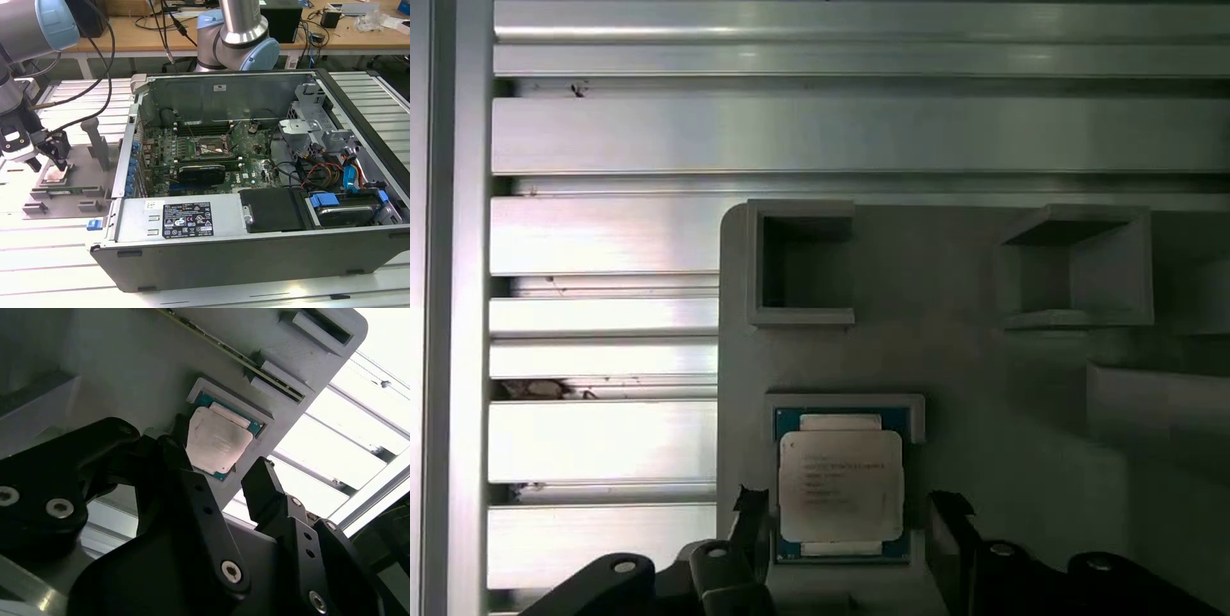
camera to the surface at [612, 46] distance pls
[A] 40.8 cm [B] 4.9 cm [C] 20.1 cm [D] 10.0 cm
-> [C]
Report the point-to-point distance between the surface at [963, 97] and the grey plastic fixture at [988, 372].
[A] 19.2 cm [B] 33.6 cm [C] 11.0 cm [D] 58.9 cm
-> [C]
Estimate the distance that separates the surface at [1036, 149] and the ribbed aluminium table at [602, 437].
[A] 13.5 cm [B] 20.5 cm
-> [B]
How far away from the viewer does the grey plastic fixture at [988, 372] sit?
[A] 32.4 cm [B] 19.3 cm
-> [B]
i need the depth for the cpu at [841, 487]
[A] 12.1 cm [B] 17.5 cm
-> [B]
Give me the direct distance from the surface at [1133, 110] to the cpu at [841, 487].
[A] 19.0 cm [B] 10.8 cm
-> [A]
